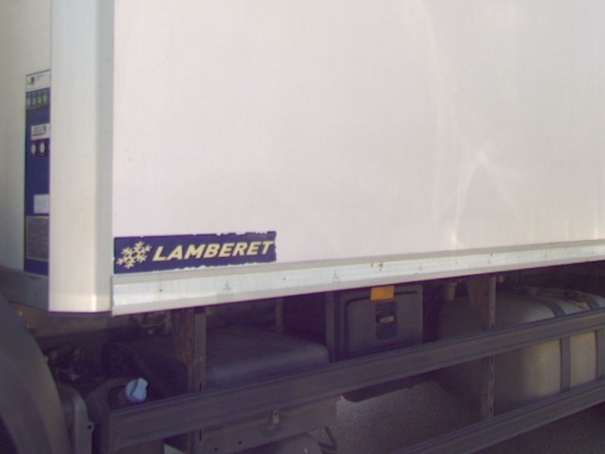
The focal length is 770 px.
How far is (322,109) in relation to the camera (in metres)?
2.56

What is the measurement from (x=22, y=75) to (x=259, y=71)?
2.45ft

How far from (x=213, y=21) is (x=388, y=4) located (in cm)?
81

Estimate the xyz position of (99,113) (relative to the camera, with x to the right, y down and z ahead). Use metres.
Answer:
(-0.55, -0.30, 2.05)

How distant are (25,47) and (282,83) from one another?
81 cm

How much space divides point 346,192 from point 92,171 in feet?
3.08

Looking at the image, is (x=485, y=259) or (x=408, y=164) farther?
(x=485, y=259)

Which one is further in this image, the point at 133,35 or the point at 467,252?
the point at 467,252

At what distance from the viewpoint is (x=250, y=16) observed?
2.34 meters

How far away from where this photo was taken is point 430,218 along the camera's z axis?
2.98 metres

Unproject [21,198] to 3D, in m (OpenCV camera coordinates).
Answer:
(-0.89, -0.09, 2.37)

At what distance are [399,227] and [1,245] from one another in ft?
4.53

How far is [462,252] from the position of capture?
3033 mm

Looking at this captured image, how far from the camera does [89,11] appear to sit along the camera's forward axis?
2.04m

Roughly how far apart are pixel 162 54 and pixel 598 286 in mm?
3151

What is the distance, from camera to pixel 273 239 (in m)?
2.42

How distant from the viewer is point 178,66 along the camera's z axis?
83.4 inches

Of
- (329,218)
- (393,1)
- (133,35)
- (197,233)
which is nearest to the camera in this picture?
(133,35)

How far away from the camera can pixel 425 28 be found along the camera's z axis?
116 inches

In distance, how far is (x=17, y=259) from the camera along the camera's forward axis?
2.36 metres

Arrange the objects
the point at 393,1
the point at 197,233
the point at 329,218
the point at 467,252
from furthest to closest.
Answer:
the point at 467,252 > the point at 393,1 > the point at 329,218 > the point at 197,233

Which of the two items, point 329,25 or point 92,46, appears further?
point 329,25

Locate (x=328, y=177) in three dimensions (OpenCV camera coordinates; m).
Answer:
(0.09, -0.16, 2.59)
